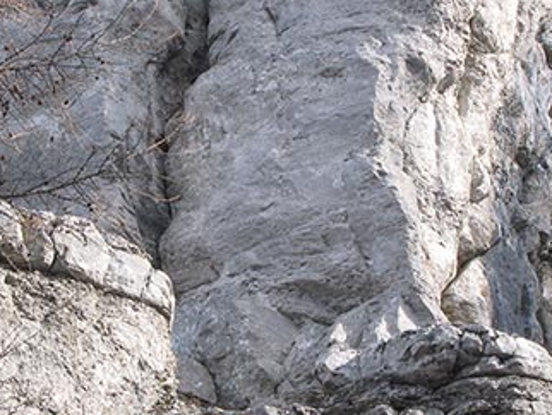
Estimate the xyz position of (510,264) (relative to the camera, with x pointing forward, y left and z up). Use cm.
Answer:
(1633, -273, -67)

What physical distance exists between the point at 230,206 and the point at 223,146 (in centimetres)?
88

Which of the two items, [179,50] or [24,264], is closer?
[24,264]

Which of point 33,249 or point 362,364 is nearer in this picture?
point 33,249

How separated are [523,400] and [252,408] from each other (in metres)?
2.51

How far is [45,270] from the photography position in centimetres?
1030

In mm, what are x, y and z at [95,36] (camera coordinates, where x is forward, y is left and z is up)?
(6689, 873, 823)

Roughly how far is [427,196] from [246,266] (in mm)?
2094

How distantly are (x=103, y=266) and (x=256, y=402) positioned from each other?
3.17m

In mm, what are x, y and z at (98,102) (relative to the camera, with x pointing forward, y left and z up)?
(15240, 1952, 1160)

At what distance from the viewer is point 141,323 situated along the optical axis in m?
10.7

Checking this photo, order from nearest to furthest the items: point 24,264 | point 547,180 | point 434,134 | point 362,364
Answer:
point 24,264
point 362,364
point 434,134
point 547,180

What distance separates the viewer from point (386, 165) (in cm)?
1460

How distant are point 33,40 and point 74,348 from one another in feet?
13.5

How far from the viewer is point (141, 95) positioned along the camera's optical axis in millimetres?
15768

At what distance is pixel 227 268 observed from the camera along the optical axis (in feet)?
47.2

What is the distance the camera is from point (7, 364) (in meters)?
9.61

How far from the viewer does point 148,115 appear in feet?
51.4

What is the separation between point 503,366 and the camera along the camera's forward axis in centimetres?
1164

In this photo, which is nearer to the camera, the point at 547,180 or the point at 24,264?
the point at 24,264

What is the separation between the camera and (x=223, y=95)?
15755mm

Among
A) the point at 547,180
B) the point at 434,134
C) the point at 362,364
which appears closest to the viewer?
the point at 362,364

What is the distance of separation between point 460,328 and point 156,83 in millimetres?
5475
